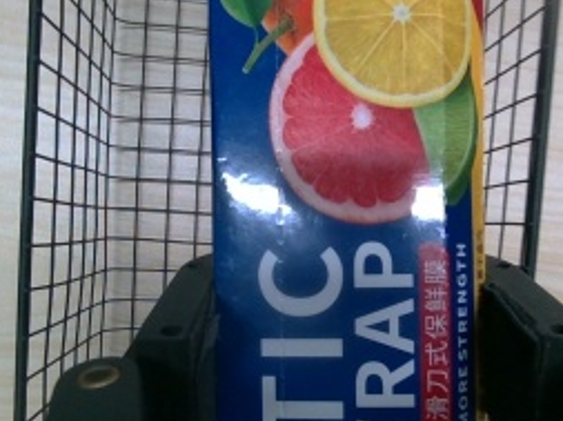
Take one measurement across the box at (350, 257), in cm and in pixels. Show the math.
Physical size ≈ 4.6 cm
Endpoints: (214, 259), (479, 256)
Size in the image = sqrt((479 - 214)^2 + (259 - 256)^2) = 265 px
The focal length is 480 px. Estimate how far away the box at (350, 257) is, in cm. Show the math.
Depth = focal length * physical size / size in the image = 480 * 4.6 / 265 = 8.3 cm
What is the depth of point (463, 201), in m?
0.083
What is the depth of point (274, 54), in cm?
8.3
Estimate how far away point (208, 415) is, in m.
0.077
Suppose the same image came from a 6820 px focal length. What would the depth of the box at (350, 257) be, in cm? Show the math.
Depth = focal length * physical size / size in the image = 6820 * 4.6 / 265 = 118.4 cm
